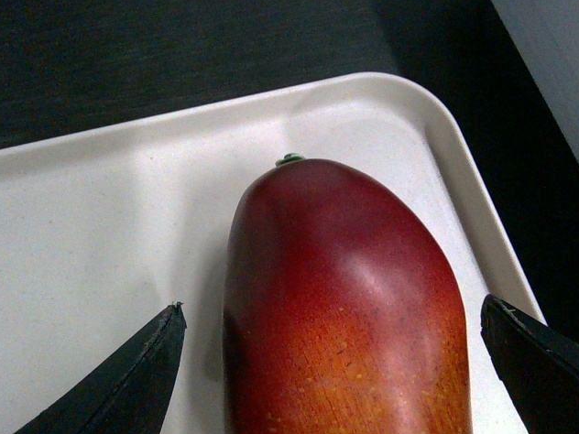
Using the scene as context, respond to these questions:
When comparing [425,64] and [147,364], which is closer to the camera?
[147,364]

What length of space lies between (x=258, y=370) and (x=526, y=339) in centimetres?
5.8

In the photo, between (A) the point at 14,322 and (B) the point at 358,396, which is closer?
(B) the point at 358,396

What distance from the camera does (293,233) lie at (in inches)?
3.29

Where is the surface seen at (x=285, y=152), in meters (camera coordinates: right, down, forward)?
(-0.002, -0.026, 0.148)

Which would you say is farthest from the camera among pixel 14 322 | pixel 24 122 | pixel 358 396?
pixel 24 122

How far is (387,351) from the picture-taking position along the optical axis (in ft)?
0.242

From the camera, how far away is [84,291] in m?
0.133

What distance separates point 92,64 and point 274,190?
125 mm

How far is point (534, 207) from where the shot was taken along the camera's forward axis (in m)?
0.143

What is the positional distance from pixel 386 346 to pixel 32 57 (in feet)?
0.620

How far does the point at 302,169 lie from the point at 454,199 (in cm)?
7.3

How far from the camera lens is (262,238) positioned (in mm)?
87

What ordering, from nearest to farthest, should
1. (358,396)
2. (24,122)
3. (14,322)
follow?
1. (358,396)
2. (14,322)
3. (24,122)

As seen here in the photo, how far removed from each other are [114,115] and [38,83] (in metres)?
0.038

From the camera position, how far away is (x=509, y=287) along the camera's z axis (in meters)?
0.122

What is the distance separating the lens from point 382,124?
0.152 meters

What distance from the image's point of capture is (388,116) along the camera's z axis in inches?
5.99

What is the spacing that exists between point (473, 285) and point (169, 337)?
0.102m

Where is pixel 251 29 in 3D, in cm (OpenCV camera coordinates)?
(-1.8, -8.7, 17.1)

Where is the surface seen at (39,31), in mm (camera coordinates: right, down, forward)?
(-113, -84, 171)

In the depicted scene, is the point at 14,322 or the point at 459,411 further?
the point at 14,322

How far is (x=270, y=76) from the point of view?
0.532ft
